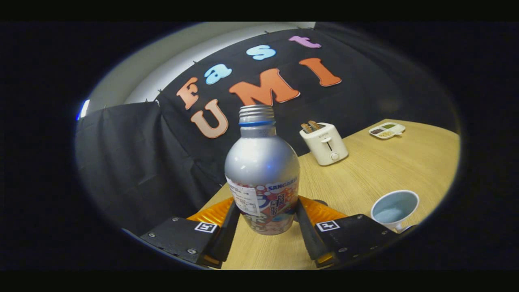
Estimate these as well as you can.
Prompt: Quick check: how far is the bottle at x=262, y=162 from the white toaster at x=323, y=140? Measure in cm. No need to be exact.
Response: 41 cm

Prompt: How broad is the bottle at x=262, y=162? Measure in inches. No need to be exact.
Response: 2 in

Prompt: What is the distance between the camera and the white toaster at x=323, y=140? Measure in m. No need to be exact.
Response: 0.43 m

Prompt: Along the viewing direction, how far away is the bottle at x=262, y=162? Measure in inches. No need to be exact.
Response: 3 in

